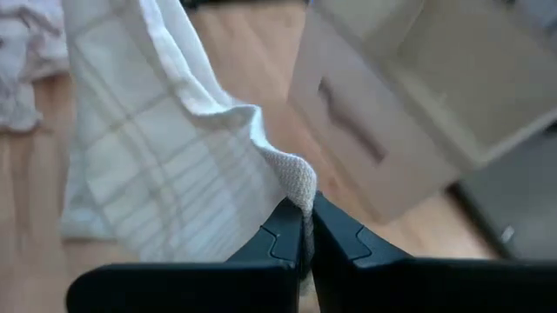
**Need the farther of the spot at (355, 79) and the spot at (490, 193) from the camera.**
It's the spot at (490, 193).

**The spot at (543, 28) vs the spot at (449, 92), which is nearer the lens?**
It looks like the spot at (543, 28) is nearer.

**Which lies at the greater depth: the spot at (221, 76) or the spot at (387, 137)?**
My answer is the spot at (221, 76).

**What's the range from the camera to the spot at (478, 244), in centimetres?**
I'd say 46 centimeters.

